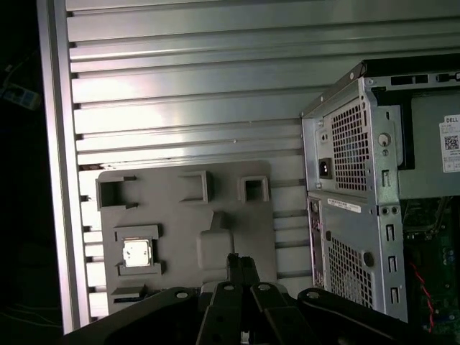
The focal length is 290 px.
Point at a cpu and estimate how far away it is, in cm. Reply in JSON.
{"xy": [137, 253], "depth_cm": 34.9}
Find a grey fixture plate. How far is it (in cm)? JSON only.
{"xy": [173, 216], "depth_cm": 36.2}
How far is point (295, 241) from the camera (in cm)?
36.8
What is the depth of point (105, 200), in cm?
33.3
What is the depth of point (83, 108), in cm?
36.8
